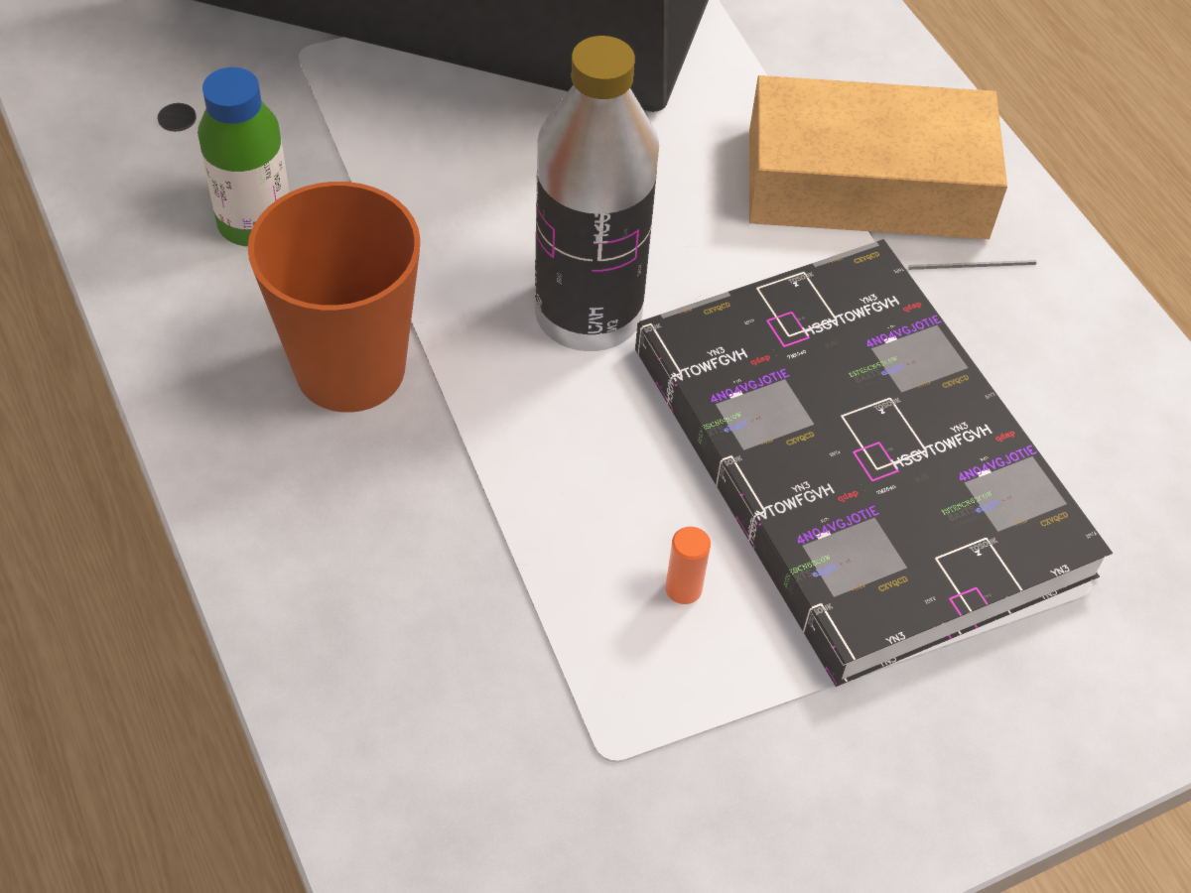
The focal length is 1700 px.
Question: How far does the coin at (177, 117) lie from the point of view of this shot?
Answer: 103.9 centimeters

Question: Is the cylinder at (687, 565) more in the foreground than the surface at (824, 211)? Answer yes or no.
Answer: Yes

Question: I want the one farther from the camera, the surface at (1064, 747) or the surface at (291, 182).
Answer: The surface at (291, 182)

